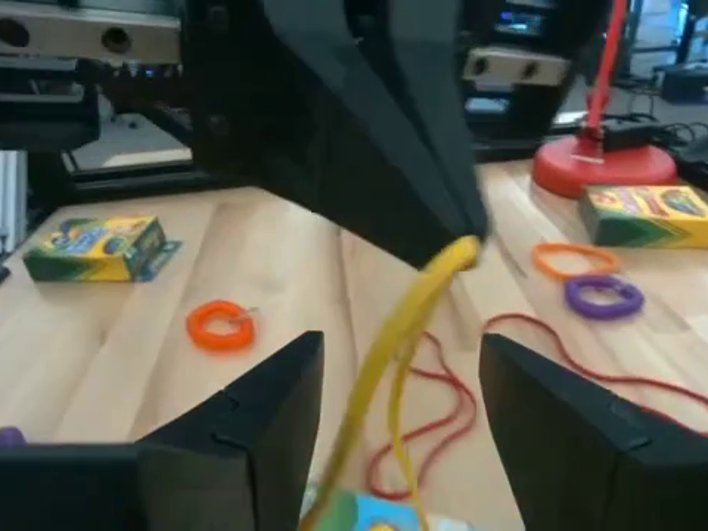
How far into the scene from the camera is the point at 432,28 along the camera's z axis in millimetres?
107

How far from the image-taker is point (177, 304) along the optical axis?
0.393m

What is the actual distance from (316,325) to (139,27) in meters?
0.265

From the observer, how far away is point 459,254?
78mm

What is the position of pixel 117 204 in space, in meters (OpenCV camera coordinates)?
(-0.285, -0.074, 0.580)

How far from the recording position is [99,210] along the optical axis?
572mm

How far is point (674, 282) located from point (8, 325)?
531 mm

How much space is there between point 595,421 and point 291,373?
0.153 ft

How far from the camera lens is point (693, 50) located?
11.567ft

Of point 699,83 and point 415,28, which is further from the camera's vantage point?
point 699,83

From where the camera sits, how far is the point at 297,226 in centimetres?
49.4

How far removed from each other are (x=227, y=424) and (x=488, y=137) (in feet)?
0.493

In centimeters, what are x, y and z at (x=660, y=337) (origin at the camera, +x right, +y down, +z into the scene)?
(20.7, 4.8, 31.5)

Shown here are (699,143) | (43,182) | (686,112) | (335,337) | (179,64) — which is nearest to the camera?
(179,64)

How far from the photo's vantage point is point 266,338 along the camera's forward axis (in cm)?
34.7

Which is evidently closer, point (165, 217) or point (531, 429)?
point (531, 429)

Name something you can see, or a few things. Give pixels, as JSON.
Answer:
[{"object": "yellow rubber band", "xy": [406, 347]}]

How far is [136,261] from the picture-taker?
0.434 m
